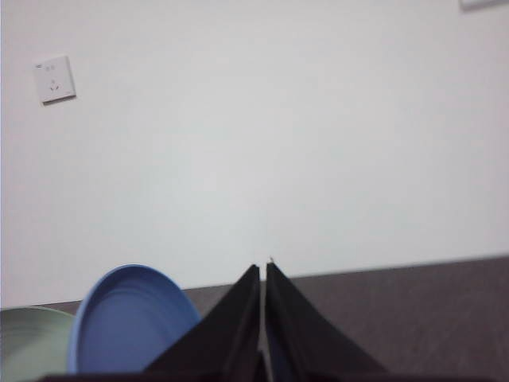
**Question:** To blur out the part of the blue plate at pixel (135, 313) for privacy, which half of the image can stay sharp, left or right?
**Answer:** right

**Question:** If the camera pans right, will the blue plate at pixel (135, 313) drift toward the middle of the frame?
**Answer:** no

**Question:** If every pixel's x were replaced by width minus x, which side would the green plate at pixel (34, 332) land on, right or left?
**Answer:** right

